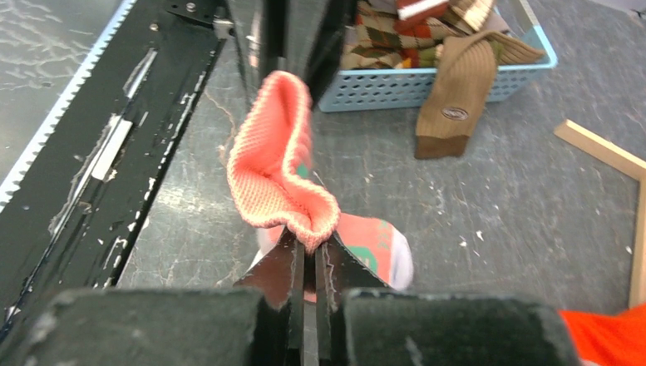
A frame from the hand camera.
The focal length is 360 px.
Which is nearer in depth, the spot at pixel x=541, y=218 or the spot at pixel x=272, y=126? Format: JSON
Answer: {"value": "spot at pixel x=272, y=126"}
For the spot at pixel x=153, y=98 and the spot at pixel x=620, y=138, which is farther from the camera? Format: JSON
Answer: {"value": "spot at pixel x=620, y=138"}
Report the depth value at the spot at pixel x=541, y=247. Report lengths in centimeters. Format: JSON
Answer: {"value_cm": 42.3}
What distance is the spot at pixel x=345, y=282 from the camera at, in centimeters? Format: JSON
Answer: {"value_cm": 8.1}
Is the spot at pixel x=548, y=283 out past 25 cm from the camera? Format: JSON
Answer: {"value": true}
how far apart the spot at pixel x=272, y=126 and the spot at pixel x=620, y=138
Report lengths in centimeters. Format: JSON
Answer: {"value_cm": 59.1}
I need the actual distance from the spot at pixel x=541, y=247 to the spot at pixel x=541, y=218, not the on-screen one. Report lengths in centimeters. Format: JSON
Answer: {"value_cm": 3.8}
